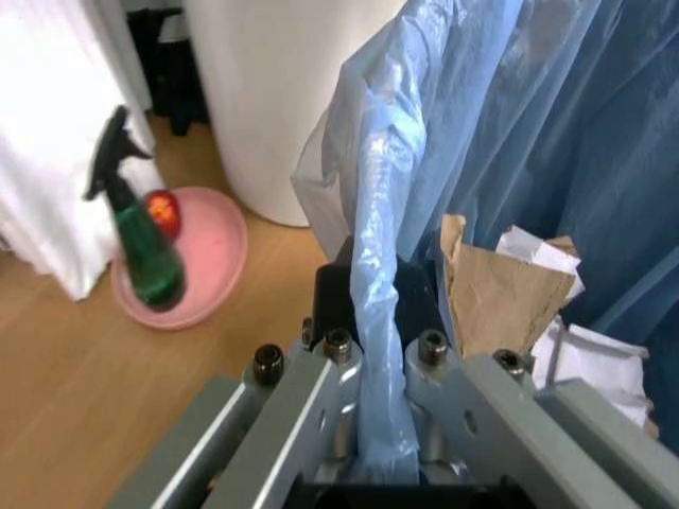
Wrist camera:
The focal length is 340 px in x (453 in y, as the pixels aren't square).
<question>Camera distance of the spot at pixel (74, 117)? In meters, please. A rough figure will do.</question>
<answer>0.41 m</answer>
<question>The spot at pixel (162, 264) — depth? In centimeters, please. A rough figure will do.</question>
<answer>48 cm</answer>
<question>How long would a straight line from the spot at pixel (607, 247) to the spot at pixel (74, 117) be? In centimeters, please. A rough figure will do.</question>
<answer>54 cm</answer>
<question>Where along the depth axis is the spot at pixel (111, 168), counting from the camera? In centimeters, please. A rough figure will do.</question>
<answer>40 cm</answer>
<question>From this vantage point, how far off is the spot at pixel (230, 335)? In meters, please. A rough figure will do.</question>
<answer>0.51 m</answer>
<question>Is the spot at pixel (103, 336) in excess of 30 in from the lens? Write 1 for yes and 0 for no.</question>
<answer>0</answer>
